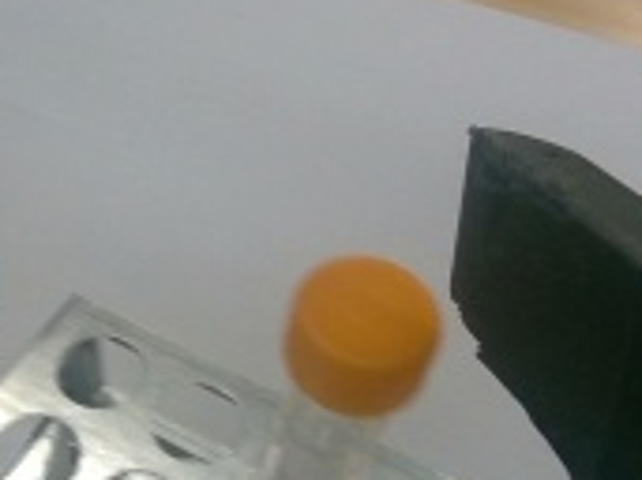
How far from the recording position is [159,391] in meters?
0.17

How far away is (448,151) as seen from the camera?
35.0cm

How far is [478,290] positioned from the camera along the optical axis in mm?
107

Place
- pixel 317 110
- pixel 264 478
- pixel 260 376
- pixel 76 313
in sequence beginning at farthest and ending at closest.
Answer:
pixel 317 110 > pixel 260 376 > pixel 76 313 > pixel 264 478

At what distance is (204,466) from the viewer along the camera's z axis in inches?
6.16

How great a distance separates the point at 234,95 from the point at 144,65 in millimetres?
47

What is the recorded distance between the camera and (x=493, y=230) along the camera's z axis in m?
0.10

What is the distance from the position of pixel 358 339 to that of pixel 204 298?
0.567 ft

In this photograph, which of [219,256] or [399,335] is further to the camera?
[219,256]

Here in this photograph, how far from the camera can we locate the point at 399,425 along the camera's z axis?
10.10 inches

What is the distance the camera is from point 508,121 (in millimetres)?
368

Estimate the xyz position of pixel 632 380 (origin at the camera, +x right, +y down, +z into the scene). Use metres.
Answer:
(0.028, 0.013, 0.083)

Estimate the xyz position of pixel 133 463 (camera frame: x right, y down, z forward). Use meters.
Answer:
(-0.036, 0.043, 0.155)

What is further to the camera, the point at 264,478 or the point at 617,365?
the point at 264,478

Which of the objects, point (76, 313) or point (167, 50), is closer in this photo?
point (76, 313)

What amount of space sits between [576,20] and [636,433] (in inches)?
16.82

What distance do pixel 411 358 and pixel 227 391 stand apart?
0.218 feet

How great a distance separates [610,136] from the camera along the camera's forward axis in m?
0.37

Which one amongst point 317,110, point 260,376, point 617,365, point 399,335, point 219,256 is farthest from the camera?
point 317,110

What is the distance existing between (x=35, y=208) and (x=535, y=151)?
23.6 cm

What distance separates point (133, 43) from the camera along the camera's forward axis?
1.243ft

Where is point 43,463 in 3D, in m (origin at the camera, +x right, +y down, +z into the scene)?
(-0.053, 0.043, 0.151)
